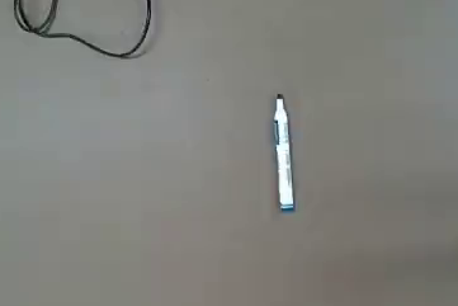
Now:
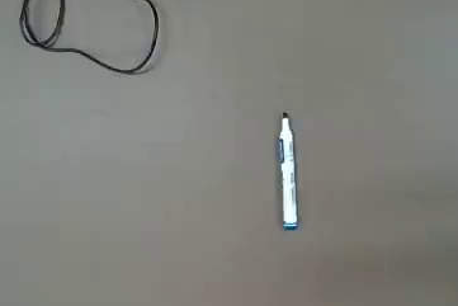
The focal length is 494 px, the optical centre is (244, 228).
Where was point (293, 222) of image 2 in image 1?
[290, 204]
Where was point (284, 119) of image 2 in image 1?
[279, 100]
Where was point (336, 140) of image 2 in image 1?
[331, 121]
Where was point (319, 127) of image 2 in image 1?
[313, 108]
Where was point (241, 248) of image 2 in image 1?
[238, 231]
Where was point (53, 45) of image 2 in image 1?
[47, 30]
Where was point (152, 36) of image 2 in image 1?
[145, 19]
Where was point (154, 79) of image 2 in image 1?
[147, 63]
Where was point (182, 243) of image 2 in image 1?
[178, 227]
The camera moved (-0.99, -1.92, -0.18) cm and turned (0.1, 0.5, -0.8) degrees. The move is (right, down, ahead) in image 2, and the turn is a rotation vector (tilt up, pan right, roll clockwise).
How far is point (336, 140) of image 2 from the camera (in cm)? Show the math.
Same point in image 1: (331, 121)
Lens distortion: small
Without the rotation = (331, 121) rotated by (-0.1, -0.5, 0.8) degrees = (328, 123)
Parallax in y = 123 - 140 = -17 px
Pixels from centre = 123 - 228 = -105 px
Depth = (focal length · move down - pixels from centre · move ahead) / parallax = (494 · (-1.92) - (-105) · (-0.18)) / (-17) = (-948.48 - 18.9) / (-17) = -967.38 / (-17) = 56.9 cm
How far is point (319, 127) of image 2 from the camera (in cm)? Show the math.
Same point in image 1: (313, 108)
Lens distortion: small
Without the rotation = (313, 108) rotated by (-0.1, -0.5, 0.8) degrees = (310, 110)
Parallax in y = 110 - 127 = -17 px
Pixels from centre = 110 - 228 = -118 px
Depth = (focal length · move down - pixels from centre · move ahead) / parallax = (494 · (-1.92) - (-118) · (-0.18)) / (-17) = (-948.48 - 21.24) / (-17) = -969.72 / (-17) = 57.0 cm
